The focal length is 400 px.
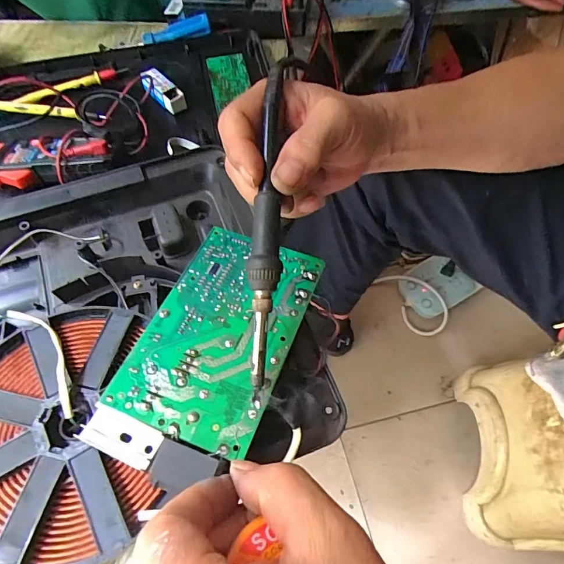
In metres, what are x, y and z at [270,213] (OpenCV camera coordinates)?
(-0.007, -0.041, 0.240)

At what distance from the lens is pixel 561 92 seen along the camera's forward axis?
336 mm

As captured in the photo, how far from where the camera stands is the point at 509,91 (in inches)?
13.19

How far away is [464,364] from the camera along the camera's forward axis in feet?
2.646

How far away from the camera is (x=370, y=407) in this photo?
0.762m

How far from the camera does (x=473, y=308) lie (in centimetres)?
84.4

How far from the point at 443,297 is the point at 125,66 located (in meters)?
0.707

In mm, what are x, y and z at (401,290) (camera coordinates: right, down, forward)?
(260, 18, 877)

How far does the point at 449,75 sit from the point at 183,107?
0.719 m

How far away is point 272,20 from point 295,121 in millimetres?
376

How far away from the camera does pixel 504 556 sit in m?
0.652

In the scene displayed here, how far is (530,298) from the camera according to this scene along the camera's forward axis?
1.445ft

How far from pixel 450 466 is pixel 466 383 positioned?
151mm

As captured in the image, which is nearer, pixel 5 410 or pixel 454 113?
pixel 5 410

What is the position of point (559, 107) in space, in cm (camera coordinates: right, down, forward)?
(23.2, -14.6, 33.7)

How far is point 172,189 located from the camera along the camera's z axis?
371 mm

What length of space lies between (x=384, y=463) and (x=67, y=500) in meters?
0.602

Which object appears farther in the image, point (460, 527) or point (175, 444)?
point (460, 527)

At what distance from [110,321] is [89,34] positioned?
0.510m

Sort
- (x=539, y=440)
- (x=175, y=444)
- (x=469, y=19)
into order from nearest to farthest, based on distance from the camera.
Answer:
(x=175, y=444)
(x=539, y=440)
(x=469, y=19)

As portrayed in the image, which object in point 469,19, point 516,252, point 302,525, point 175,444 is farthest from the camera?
point 469,19

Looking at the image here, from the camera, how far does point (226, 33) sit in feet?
1.712

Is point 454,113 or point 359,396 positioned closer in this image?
point 454,113
